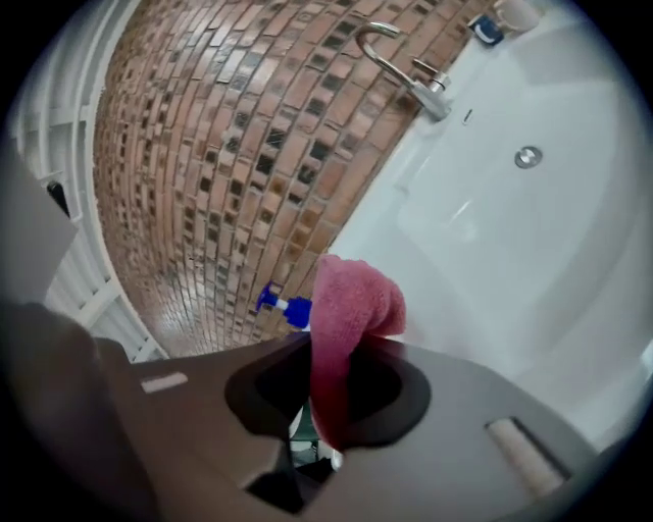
<question>Tell me how far it is between the cloth @ (347, 306) and the spot at (261, 275). Answer in cm. Format: JSON</question>
<answer>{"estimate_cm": 58.6}</answer>
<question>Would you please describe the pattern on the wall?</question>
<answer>The wall has a brick-like pattern of reddish-brown rectangles mixed with smaller dark ones.</answer>
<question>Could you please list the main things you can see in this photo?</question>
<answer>I can see a white sink, a metal tap, a pink cloth, a blue pump top, a couple of cup-like items and a tiled wall.</answer>
<question>I wonder if the cloth @ (347, 306) is further away from the camera than the spot at (443, 285). Format: JSON</question>
<answer>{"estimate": false}</answer>
<question>Length of the straight line joining the spot at (232, 143) and the spot at (211, 279)? Answer in cm. Format: JSON</question>
<answer>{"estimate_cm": 58.6}</answer>
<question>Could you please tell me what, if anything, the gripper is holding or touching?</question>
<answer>The gripper is holding a pink cloth.</answer>
<question>Checking: how far is the spot at (374, 123) from the spot at (214, 213)? Answer in cm. Format: JSON</question>
<answer>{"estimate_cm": 56.5}</answer>
